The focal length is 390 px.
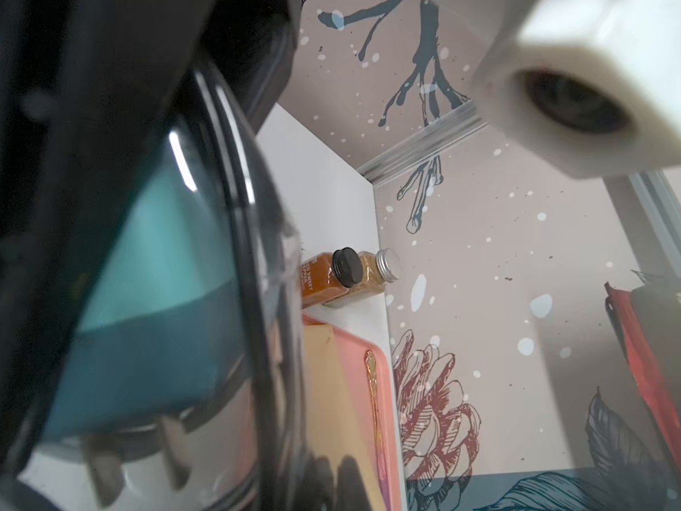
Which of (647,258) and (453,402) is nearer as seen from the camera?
(647,258)

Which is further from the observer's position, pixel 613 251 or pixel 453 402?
pixel 453 402

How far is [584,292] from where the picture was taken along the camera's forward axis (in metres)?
0.557

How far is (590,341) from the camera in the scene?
1.757 feet

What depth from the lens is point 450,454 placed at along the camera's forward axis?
59.7 centimetres

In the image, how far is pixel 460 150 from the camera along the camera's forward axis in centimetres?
76.1

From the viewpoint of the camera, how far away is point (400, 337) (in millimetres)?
714

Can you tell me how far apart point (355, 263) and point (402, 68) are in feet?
1.259

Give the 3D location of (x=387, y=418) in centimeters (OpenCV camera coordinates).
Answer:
(6.9, 22.6, 58.2)

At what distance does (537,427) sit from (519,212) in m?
0.307

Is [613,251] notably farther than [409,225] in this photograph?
No

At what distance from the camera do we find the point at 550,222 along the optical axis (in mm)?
614

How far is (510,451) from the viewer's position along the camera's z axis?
0.554 meters

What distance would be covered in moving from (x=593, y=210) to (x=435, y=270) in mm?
255

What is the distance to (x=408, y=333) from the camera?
2.316 ft

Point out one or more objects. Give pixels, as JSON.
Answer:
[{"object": "teal adapter", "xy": [153, 283]}]

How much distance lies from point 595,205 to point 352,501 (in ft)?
2.091

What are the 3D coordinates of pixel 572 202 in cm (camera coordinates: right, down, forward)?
(35.5, -7.6, 60.4)
